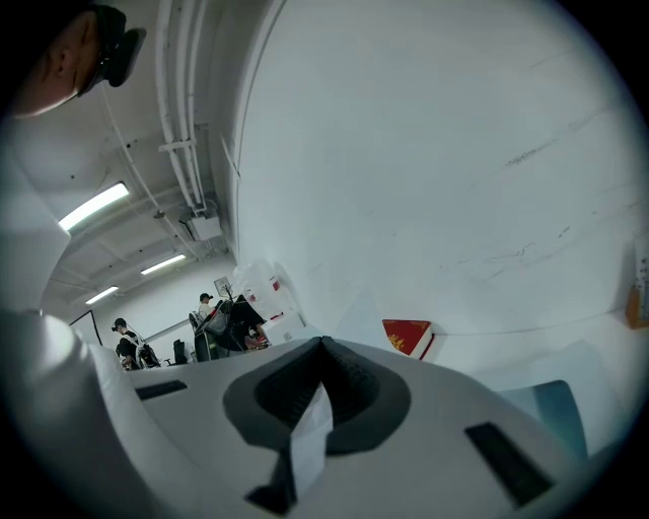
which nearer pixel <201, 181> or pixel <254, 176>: pixel <254, 176>
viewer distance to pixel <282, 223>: 31.8 inches
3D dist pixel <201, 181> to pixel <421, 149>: 133.1 inches
